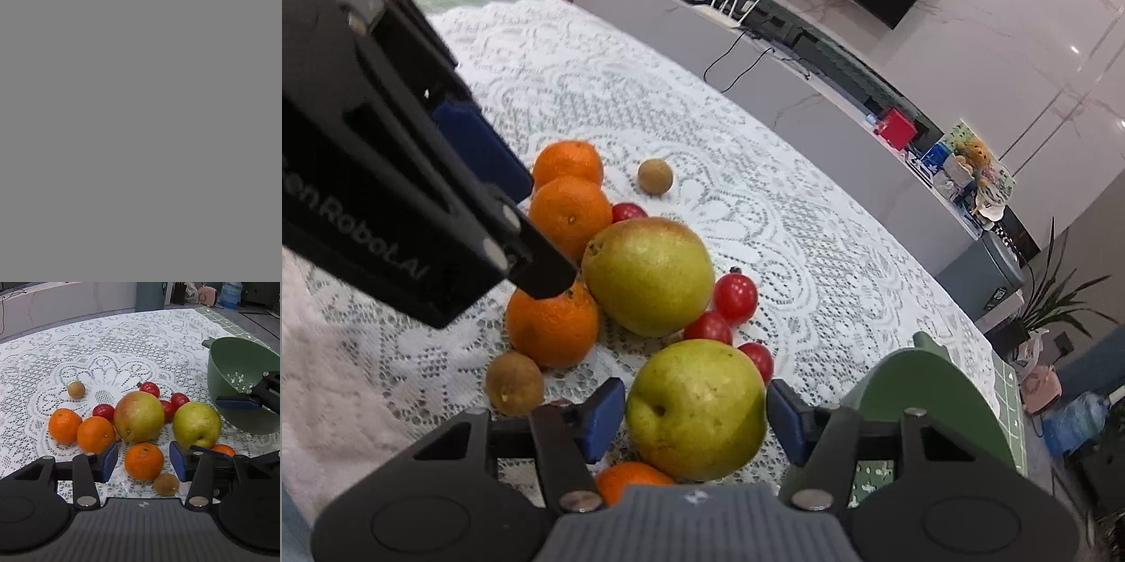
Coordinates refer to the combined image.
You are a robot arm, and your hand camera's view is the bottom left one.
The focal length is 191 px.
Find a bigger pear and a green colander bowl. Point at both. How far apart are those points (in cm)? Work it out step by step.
Bigger pear: pixel (139, 416), depth ~ 21.2 cm
Green colander bowl: pixel (242, 372), depth ~ 35.8 cm
Gap in the image plane ~ 22.4 cm
Depth gap = 35.8 - 21.2 = 14.6 cm
Straight-line distance = sqrt(gap in the image plane**2 + depth gap**2) = sqrt(22.4**2 + 14.6**2) = 26.7 cm
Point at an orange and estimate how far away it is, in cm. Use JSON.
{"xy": [143, 461], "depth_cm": 19.6}
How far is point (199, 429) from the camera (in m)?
0.208
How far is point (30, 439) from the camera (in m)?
0.230
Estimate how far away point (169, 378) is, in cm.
34.1
